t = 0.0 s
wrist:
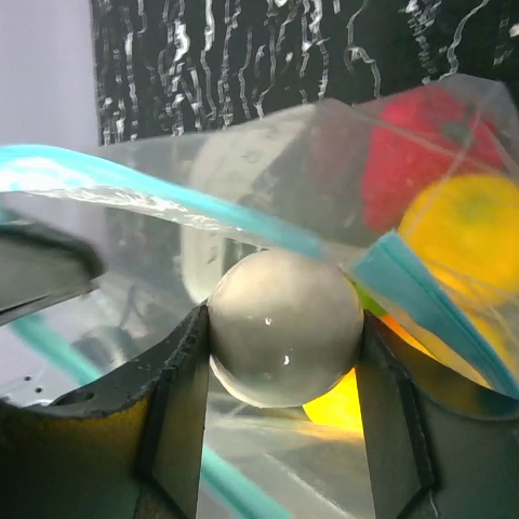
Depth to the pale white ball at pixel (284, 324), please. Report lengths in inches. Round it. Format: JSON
{"answer_in": 5}
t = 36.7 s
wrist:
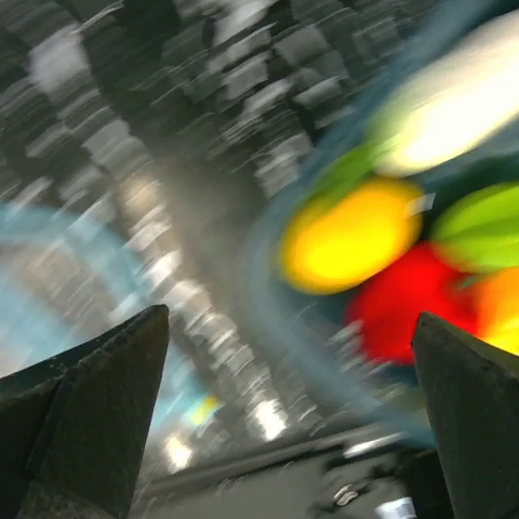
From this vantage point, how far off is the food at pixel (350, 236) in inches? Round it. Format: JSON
{"answer_in": 11}
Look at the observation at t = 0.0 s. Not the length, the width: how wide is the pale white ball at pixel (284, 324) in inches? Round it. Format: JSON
{"answer_in": 2}
